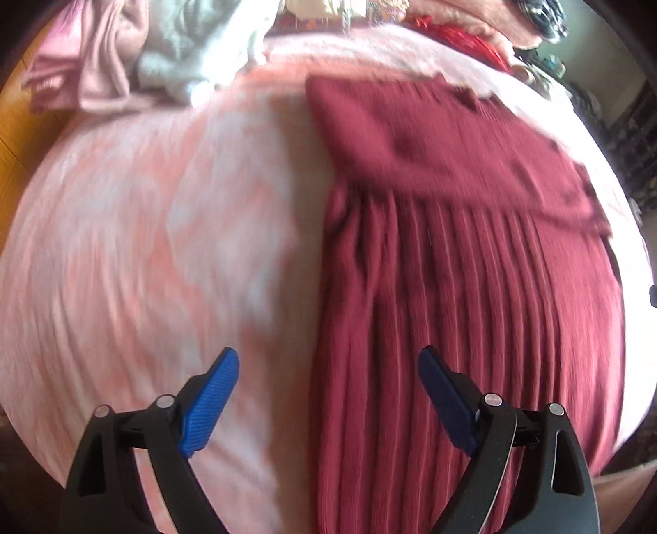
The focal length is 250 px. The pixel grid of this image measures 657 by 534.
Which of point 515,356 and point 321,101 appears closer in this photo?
point 515,356

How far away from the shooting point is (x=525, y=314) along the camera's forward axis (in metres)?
0.16

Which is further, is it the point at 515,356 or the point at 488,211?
the point at 488,211

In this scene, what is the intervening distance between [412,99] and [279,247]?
0.769 feet

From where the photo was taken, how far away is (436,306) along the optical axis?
0.16 metres

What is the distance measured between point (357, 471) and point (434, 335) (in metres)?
0.10

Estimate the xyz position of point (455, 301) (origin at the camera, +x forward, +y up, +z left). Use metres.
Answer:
(0.159, -0.015, -0.089)

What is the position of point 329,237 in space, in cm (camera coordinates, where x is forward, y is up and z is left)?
(17.0, 2.9, -0.2)

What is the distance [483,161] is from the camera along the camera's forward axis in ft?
0.68

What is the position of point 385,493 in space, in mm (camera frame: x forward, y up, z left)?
(120, -142, -39)

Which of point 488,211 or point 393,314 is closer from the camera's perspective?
point 393,314

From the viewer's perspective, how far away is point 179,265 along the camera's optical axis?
0.16 meters

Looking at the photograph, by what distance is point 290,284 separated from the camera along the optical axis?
6.40 inches

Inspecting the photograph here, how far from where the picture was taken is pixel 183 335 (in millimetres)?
148

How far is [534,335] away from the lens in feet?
0.51

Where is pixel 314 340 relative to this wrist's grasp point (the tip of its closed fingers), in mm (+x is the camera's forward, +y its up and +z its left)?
(22, -2, 7)

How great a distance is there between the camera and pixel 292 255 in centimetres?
16.8

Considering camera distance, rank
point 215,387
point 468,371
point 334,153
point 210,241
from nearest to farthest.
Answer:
point 215,387 < point 468,371 < point 210,241 < point 334,153

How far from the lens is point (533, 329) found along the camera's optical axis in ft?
0.51

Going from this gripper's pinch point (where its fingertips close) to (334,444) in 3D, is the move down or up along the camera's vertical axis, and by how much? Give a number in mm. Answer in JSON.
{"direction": "down", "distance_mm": 64}

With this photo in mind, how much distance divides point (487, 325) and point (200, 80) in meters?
0.40

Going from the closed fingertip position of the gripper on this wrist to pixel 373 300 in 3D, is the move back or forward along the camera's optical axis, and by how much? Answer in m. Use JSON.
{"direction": "forward", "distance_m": 0.029}

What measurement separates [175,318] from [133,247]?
7.9 centimetres

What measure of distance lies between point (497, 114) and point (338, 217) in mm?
315

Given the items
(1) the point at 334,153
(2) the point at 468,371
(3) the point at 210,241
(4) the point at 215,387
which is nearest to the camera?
(4) the point at 215,387

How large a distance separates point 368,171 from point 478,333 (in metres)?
0.15

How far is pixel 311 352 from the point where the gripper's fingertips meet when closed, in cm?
2.4
